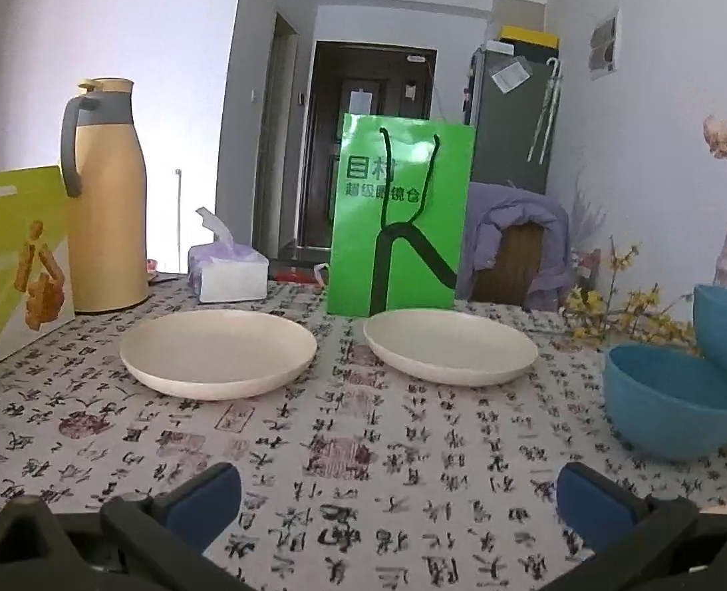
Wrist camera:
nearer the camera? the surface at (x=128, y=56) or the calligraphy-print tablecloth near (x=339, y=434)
For the surface at (x=128, y=56) versus the calligraphy-print tablecloth near (x=339, y=434), closer to the camera is the calligraphy-print tablecloth near (x=339, y=434).

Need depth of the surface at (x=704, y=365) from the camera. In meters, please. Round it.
The camera depth at the surface at (x=704, y=365) is 0.4m.

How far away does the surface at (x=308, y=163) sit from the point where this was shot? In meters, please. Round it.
The range from the camera to the surface at (x=308, y=163) is 5.3m.

